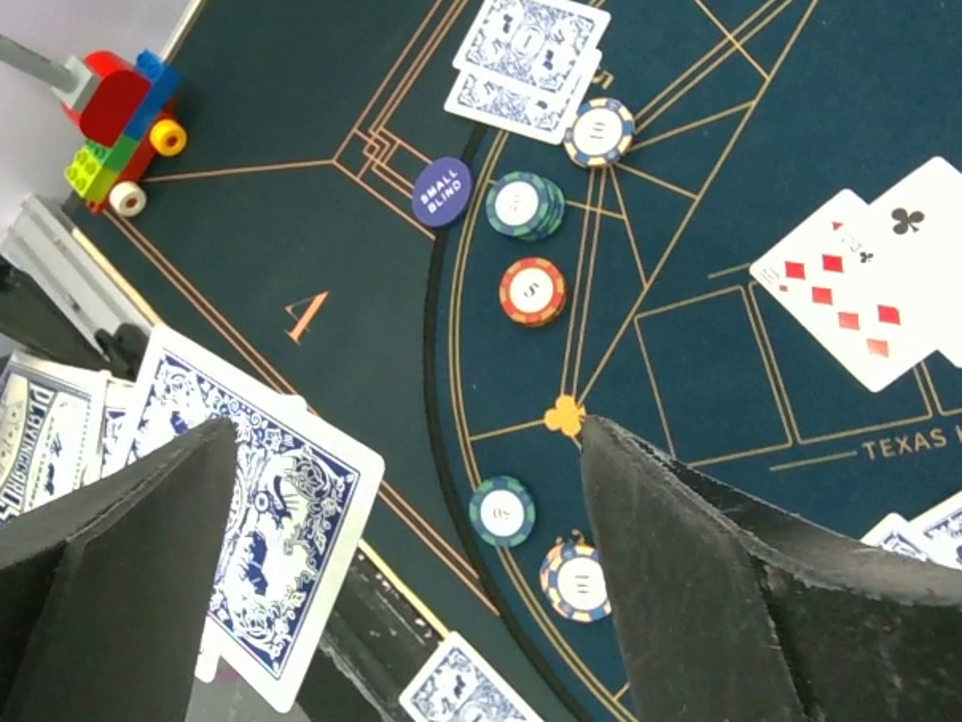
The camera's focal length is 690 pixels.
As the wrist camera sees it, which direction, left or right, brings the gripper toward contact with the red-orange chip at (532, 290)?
right

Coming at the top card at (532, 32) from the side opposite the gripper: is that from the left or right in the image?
right

